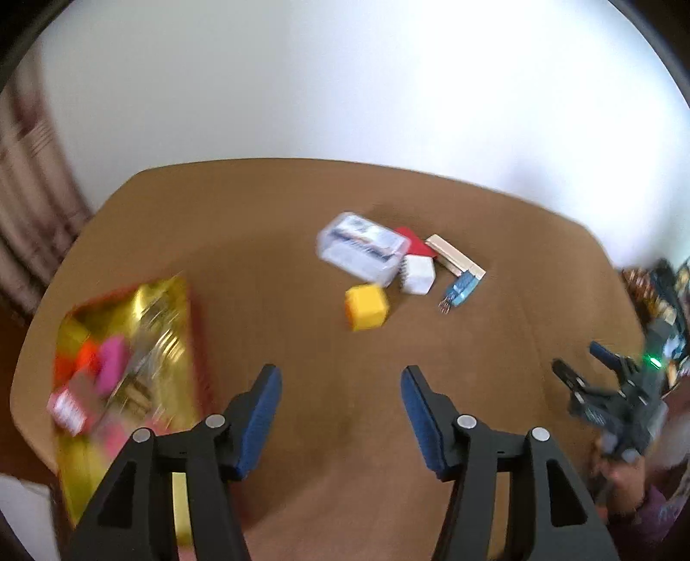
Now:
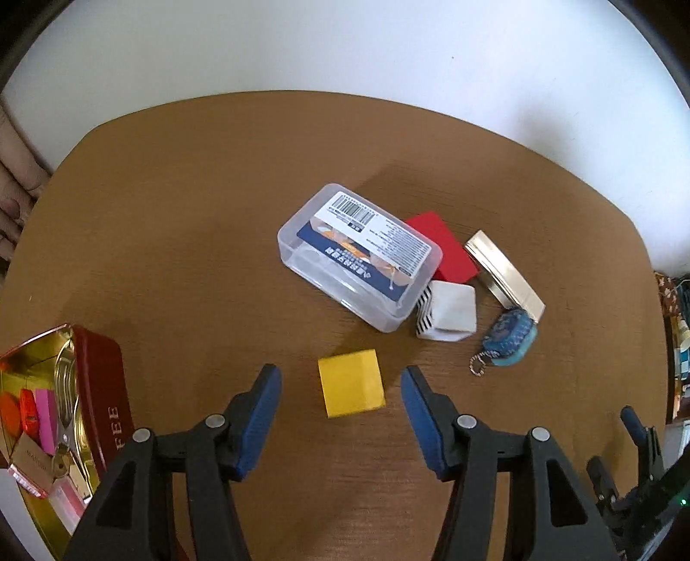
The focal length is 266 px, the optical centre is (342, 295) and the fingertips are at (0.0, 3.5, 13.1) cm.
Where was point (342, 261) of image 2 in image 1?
[355, 246]
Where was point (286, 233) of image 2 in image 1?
[321, 235]
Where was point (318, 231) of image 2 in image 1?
[339, 233]
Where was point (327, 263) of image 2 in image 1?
[346, 247]
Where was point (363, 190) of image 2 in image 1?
[366, 215]
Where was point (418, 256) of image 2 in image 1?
[396, 242]
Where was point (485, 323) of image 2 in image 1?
[445, 284]
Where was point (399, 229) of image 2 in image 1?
[386, 231]
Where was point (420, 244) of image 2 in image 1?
[397, 237]
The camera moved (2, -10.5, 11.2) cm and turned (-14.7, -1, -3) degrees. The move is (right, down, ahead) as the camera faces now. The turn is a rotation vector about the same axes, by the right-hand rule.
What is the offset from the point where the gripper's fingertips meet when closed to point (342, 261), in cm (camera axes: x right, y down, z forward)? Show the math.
Same point in image 1: (355, 246)
Lens distortion: small
Corrected for the turn = (355, 246) rotated by (14.7, 1, 3) degrees = (366, 171)
Shift in y = 171 - 261 = -90 px
Pixels from centre = 171 - 295 = -124 px
Depth = (focal length * move down - pixels from centre * move ahead) / shift = (266 * (-10.5) - (-124) * 11.2) / (-90) = (-2793 - (-1388.8)) / (-90) = -1404.2 / (-90) = 15.6 cm
Right of the camera = (x - centre x) * depth / focal length = (342 - 342) * 15.6 / 266 = 0.0 cm
Down from the camera = (y - centre y) * depth / focal length = (261 - 295) * 15.6 / 266 = -2.0 cm
From the fingertips = (right, down, depth) - fingertips = (0.0, -2.0, 15.6) - (0.0, 3.5, 13.1) = (0.0, -5.5, 2.5) cm
Between the fingers? no
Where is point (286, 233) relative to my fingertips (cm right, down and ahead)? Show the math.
Same point in image 1: (321, 235)
Lens distortion: small
Corrected for the turn = (321, 235) rotated by (14.7, 1, 3) degrees = (329, 156)
Shift in y = 156 - 233 = -77 px
Pixels from centre = 156 - 295 = -139 px
Depth = (focal length * move down - pixels from centre * move ahead) / shift = (266 * (-10.5) - (-139) * 11.2) / (-77) = (-2793 - (-1556.8)) / (-77) = -1236.2 / (-77) = 16.1 cm
Right of the camera: about -3.5 cm
Down from the camera: about -3.8 cm
From the fingertips = (right, down, depth) - fingertips = (-3.5, -3.8, 16.1) - (0.0, 3.5, 13.1) = (-3.5, -7.3, 3.0) cm
Between the fingers? no
